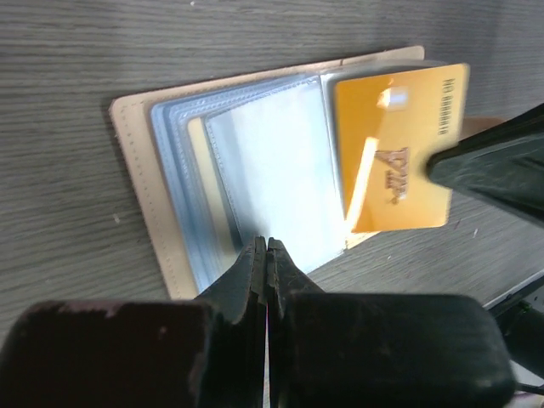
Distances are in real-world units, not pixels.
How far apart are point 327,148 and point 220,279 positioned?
9.1 centimetres

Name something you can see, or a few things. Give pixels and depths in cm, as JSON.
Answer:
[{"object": "yellow-orange credit card", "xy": [395, 156], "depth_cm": 16.0}]

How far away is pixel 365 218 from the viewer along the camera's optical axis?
7.03 inches

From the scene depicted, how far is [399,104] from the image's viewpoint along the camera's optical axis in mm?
148

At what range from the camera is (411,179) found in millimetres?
165

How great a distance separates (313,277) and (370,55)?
0.124 meters

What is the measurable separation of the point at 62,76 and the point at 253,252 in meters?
0.086

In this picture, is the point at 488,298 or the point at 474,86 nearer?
the point at 474,86

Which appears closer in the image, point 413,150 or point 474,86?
point 413,150

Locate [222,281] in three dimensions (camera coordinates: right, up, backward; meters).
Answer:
(-0.014, -0.021, -0.094)

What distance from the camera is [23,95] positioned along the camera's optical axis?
0.103 m

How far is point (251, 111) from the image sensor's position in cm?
14.0

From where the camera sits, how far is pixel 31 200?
0.112 meters

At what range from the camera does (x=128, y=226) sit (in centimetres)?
13.2

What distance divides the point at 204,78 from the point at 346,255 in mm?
131

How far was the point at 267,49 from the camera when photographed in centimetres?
14.1

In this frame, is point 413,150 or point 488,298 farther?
point 488,298

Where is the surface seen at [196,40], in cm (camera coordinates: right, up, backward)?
(-2.9, 6.2, -12.5)
